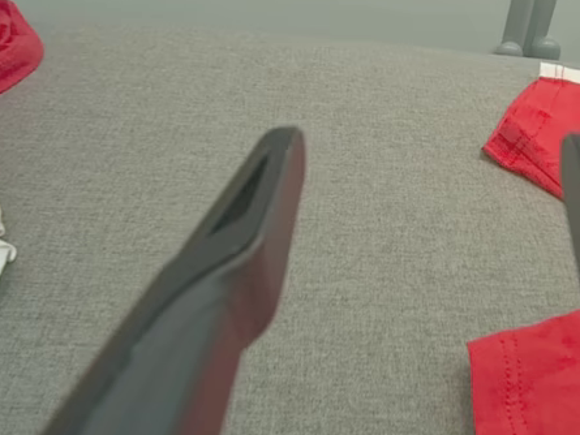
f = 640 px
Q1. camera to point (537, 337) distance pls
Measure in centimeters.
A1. about 22.2 cm

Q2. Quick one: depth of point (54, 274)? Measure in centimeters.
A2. about 26.5 cm

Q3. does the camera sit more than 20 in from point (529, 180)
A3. no

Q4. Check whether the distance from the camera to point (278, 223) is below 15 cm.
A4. yes

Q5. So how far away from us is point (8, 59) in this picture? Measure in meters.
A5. about 0.369 m

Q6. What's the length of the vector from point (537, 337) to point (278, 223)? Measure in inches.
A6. about 6.6 in

